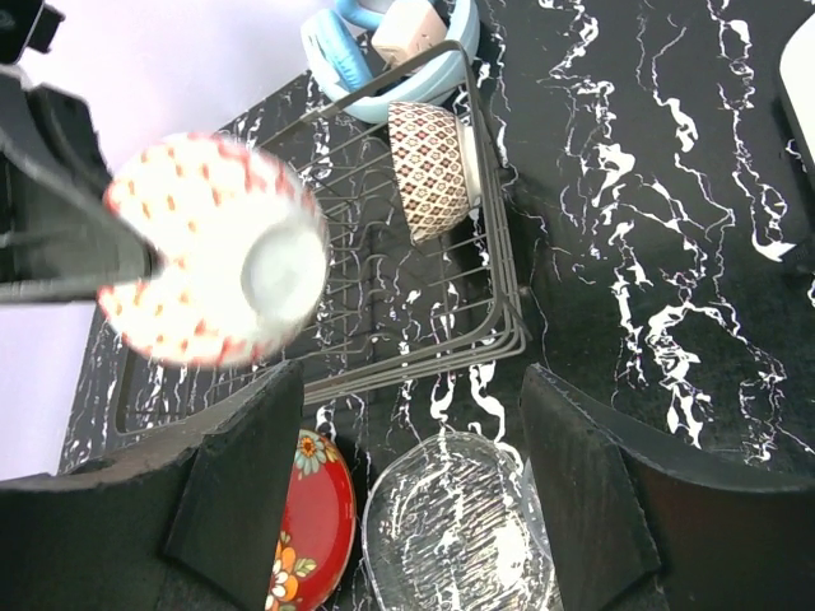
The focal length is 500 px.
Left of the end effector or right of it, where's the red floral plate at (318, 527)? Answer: Left
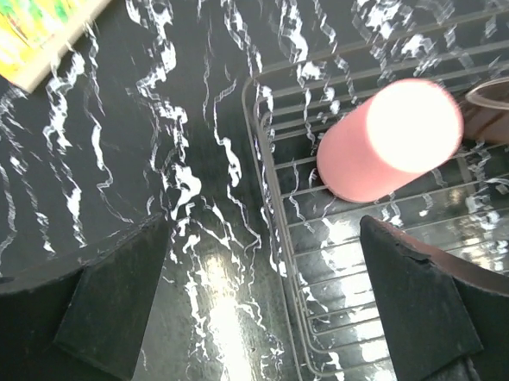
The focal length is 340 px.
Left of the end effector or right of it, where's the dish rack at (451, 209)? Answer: Right
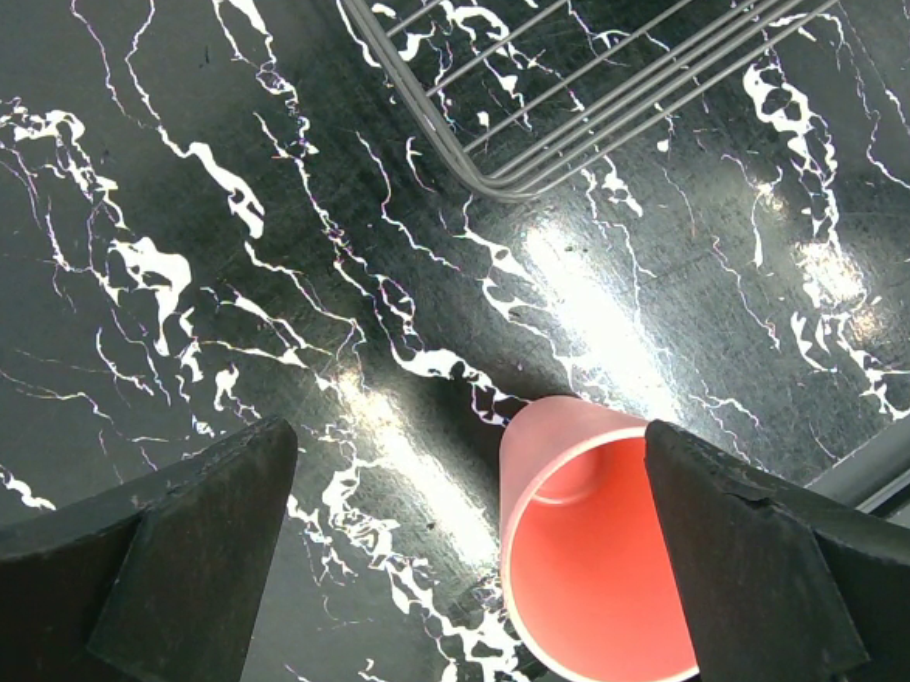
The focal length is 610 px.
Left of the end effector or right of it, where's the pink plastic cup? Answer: Right
